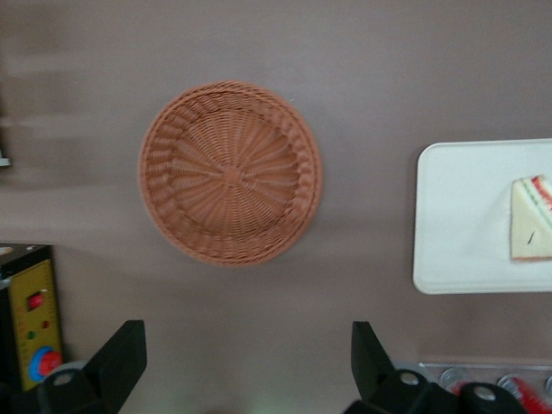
Question: Tell me if the sandwich at pixel (537, 224) is beyond 30 centimetres from the camera. (yes/no)
Answer: Yes.

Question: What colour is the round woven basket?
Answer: The round woven basket is orange-brown.

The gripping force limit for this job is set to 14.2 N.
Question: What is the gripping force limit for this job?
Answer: The gripping force limit is 14.2 N.

Question: Measure the straight-line distance from the spot at pixel (405, 301) to the sandwich at pixel (537, 224). A rough figure will do. Use a full sentence.
Answer: Between the spot at pixel (405, 301) and the sandwich at pixel (537, 224), the distance is 26 centimetres.

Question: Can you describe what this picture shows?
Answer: Seen from above, a round wicker basket sits on a grey surface beside a white tray holding a sandwich wedge, with a yellow and black control box at the left and dark gripper fingers at the bottom.

Question: How far does the camera sit from the basket at pixel (230, 172)? A rough figure will do. Use a full sentence.
Answer: The basket at pixel (230, 172) sits 60 centimetres from the camera.

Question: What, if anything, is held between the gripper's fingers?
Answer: The gripper is not holding anything; its fingers are open and empty.

Question: What's the range from the camera to the tray at pixel (455, 218)? A rough figure will do. Use a full sentence.
Answer: In this image, the depth of the tray at pixel (455, 218) is roughly 60 centimetres.

